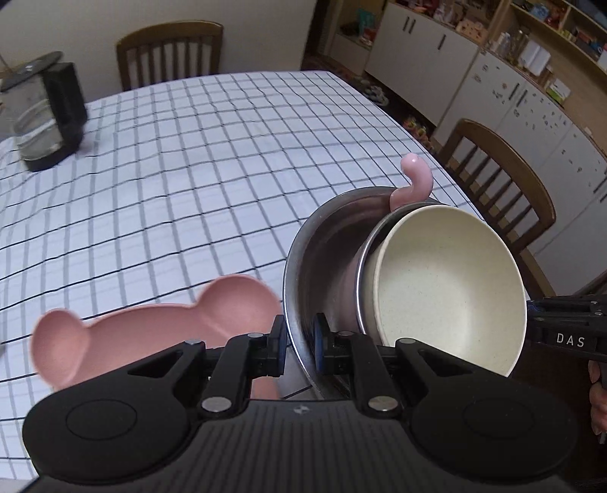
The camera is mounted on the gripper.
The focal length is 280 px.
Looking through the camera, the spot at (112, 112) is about 0.435 metres away.
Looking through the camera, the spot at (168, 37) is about 0.810 metres away.
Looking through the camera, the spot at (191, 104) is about 0.481 metres away.
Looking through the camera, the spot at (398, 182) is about 0.464 metres away.
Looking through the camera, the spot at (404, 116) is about 2.207 metres away.
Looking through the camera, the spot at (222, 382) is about 0.068 metres away.
